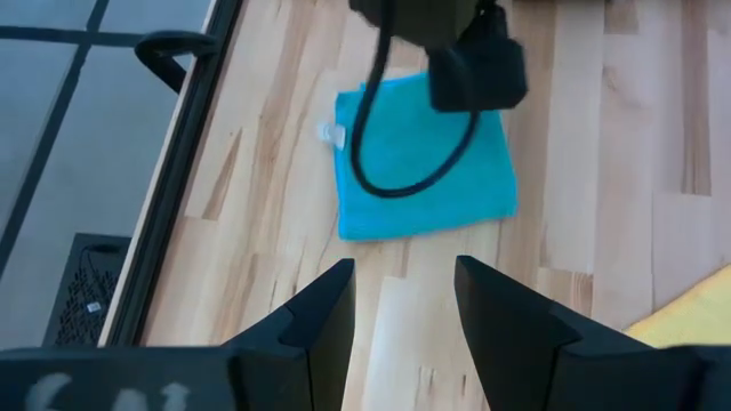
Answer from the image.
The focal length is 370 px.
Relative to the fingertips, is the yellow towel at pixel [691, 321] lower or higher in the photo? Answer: Lower.
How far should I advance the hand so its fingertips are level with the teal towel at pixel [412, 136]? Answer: 26.5 cm.
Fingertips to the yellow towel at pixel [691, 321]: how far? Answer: 30.3 cm.
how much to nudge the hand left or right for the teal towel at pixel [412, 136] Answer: 3.1 cm to the right.
